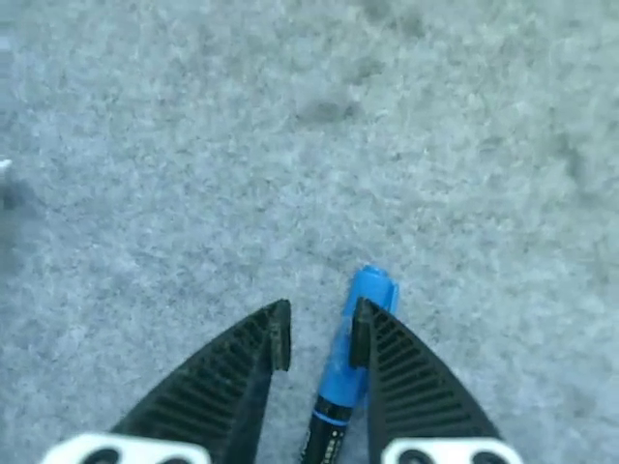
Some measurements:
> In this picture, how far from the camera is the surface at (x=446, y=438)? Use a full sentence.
Measured from the camera, the surface at (x=446, y=438) is 0.080 meters away.
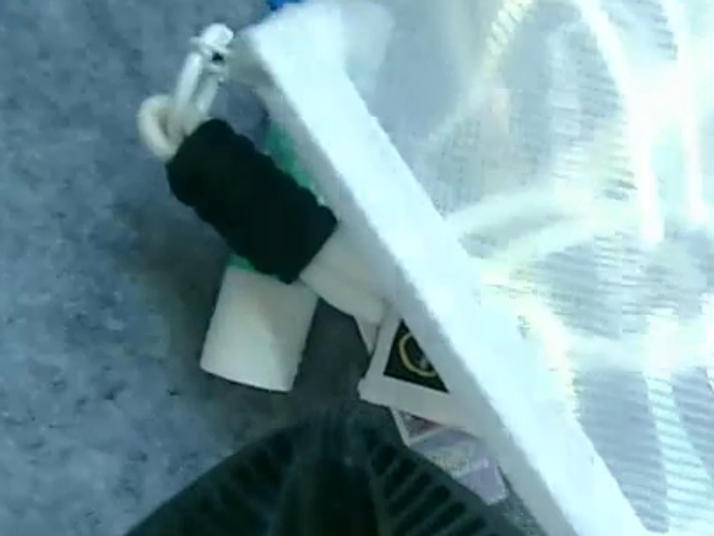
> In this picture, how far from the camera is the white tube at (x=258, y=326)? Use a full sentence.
Measured from the camera, the white tube at (x=258, y=326) is 0.160 meters away.
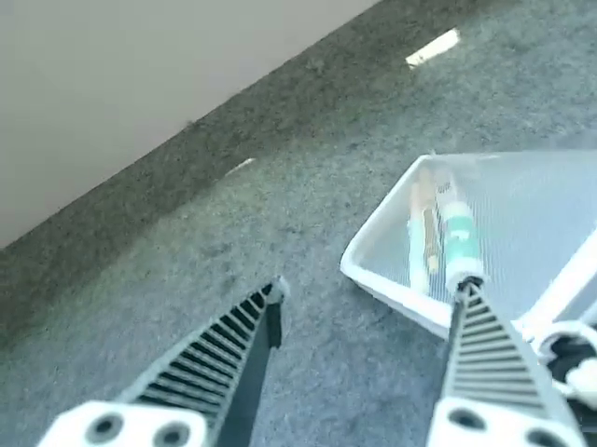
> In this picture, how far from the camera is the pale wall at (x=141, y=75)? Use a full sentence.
Measured from the camera, the pale wall at (x=141, y=75) is 0.423 meters away.
